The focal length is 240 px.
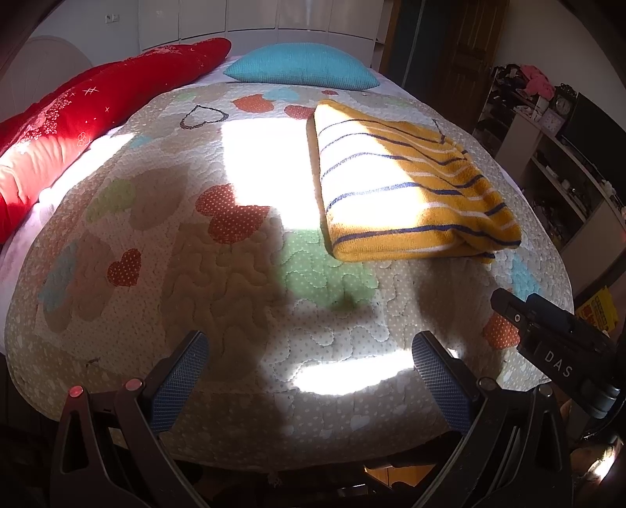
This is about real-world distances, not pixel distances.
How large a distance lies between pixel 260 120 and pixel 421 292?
395 mm

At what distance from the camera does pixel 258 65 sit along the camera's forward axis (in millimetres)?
481

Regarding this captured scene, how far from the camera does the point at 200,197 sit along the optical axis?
0.246 meters

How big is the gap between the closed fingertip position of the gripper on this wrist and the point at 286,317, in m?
0.047

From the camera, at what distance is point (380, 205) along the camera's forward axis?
0.196 metres

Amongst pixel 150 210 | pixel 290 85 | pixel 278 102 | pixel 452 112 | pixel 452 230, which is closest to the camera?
pixel 452 230

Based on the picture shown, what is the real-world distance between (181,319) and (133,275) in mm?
72

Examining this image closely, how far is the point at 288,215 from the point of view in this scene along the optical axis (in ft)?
0.772

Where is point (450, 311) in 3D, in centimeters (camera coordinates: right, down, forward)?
(12.9, 4.6, 19.3)

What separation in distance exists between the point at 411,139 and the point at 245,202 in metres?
0.217

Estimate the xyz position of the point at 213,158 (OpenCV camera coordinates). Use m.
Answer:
(-0.138, -0.146, 0.298)

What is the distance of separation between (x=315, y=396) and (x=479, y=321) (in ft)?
0.561

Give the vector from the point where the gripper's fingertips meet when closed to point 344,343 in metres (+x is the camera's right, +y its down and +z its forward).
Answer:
(0.025, 0.025, 0.037)

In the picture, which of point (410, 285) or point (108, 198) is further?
point (108, 198)

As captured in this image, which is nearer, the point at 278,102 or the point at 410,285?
the point at 410,285

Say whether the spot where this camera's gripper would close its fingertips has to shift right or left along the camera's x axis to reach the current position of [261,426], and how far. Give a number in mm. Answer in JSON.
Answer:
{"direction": "left", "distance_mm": 33}

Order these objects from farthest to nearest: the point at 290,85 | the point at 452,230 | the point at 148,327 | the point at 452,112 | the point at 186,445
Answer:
the point at 452,112
the point at 290,85
the point at 452,230
the point at 148,327
the point at 186,445

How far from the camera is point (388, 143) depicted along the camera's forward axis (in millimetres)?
233

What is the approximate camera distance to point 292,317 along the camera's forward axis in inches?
6.84

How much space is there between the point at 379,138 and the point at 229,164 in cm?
19.1

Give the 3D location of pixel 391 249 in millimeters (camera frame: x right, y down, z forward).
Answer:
(68, -10, 194)

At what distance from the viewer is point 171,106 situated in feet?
1.390

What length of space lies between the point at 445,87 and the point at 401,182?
3172 millimetres

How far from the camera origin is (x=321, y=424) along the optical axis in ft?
0.452

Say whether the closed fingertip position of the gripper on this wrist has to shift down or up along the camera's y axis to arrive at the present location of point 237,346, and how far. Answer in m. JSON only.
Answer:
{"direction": "down", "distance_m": 0.025}

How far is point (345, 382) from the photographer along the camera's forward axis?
0.508 ft

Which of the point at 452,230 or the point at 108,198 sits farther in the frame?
the point at 108,198
